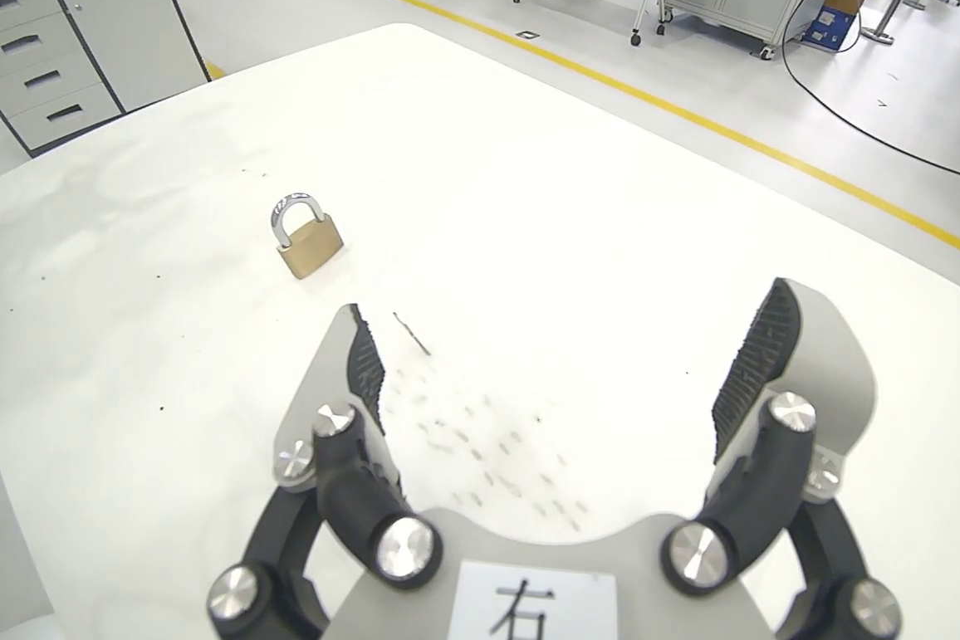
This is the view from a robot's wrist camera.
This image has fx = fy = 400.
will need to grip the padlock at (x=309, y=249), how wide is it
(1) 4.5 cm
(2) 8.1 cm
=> (1) 4.5 cm
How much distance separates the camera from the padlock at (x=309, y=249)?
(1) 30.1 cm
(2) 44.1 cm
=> (1) 30.1 cm
